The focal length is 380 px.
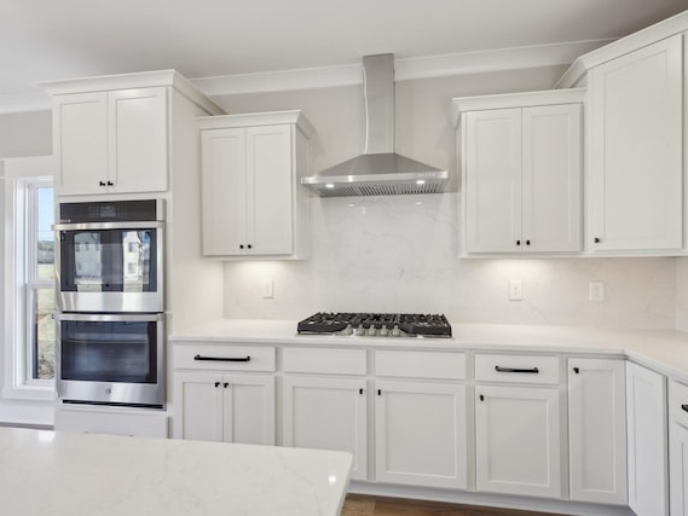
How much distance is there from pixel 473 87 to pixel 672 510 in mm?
2564

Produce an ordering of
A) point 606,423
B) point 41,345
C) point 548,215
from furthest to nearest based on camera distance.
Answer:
point 41,345 > point 548,215 > point 606,423

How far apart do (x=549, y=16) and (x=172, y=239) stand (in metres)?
2.61

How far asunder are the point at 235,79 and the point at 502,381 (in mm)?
2813

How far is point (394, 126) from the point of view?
2.71m

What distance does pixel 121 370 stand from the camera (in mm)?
2373

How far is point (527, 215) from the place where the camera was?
7.33 ft

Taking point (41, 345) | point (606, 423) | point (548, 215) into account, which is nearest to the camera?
point (606, 423)

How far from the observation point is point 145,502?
2.17 feet

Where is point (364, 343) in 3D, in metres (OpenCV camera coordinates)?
(0.12, 0.49, 2.13)

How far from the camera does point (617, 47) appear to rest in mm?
1963

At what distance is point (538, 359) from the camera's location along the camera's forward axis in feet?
6.39

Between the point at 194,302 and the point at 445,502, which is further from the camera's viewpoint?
the point at 194,302

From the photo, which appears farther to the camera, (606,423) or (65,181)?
(65,181)

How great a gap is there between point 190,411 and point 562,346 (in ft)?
7.10

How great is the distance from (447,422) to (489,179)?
1.45 metres

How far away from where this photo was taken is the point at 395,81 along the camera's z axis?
108 inches

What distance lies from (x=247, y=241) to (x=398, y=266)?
3.55 feet

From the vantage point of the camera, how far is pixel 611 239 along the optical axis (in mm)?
2027

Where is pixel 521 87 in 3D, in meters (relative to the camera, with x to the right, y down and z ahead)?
(1.23, -1.18, 2.56)

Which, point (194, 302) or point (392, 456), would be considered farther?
point (194, 302)

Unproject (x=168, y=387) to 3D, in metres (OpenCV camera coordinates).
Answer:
(-1.07, 0.80, 2.36)

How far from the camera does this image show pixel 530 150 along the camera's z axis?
2.23m
